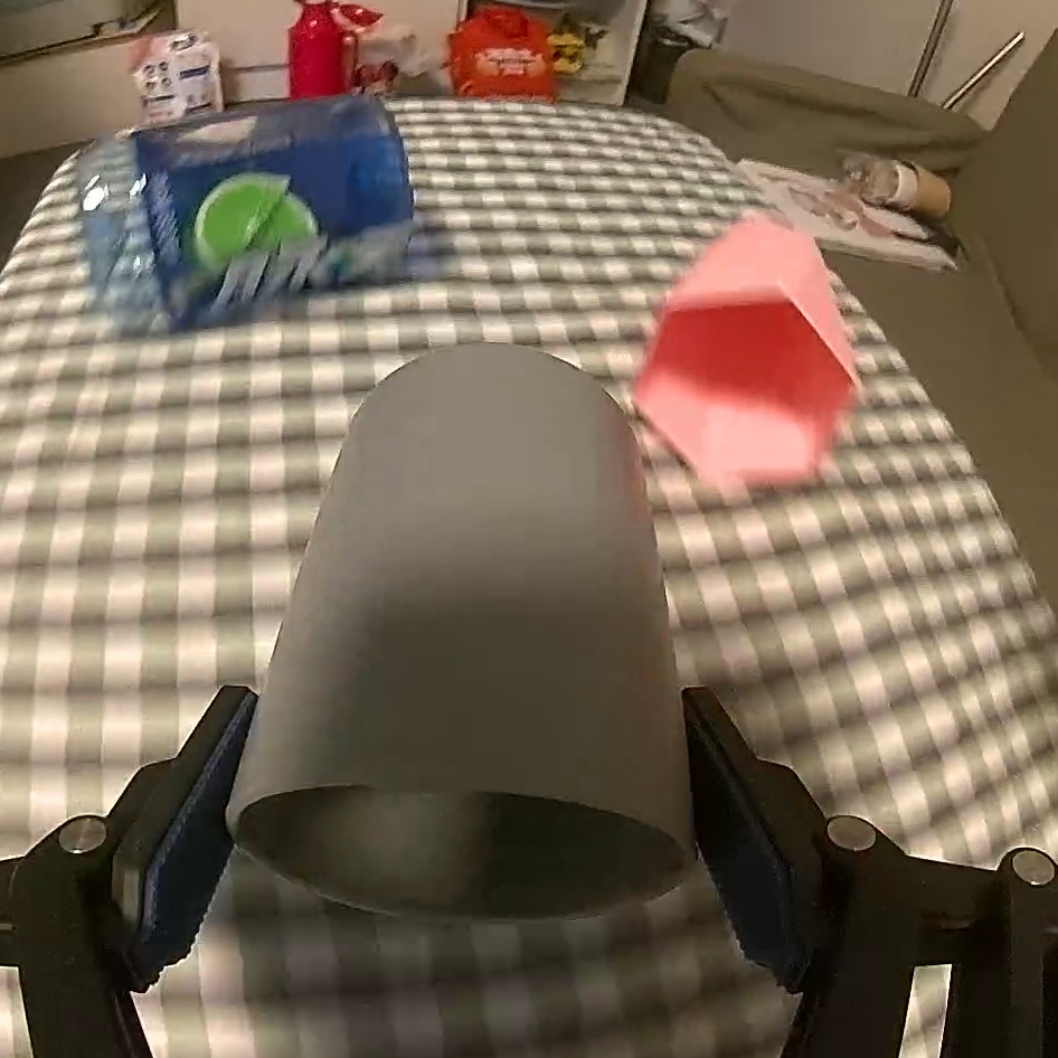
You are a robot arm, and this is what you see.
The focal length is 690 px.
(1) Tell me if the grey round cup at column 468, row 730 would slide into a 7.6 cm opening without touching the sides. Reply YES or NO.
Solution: YES.
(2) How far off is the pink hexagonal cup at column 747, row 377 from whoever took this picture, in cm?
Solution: Roughly 19 cm.
